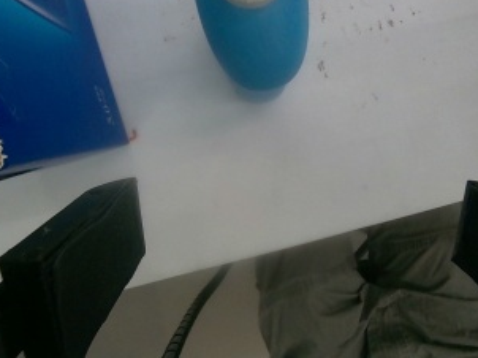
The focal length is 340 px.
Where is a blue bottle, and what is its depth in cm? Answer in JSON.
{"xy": [252, 8], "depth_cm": 14.1}
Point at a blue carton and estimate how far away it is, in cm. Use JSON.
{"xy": [40, 108], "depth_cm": 20.2}
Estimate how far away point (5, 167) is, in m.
0.168
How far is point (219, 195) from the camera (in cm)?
33.6
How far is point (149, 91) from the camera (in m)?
0.320
